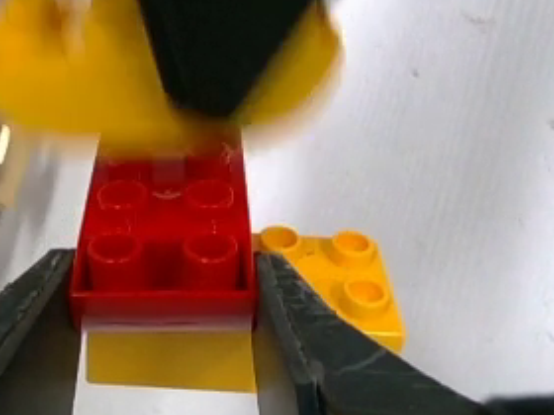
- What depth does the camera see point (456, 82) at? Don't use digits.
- Thirteen inches.
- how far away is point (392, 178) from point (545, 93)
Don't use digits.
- Three inches.
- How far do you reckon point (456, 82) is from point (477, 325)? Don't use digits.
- Four inches.
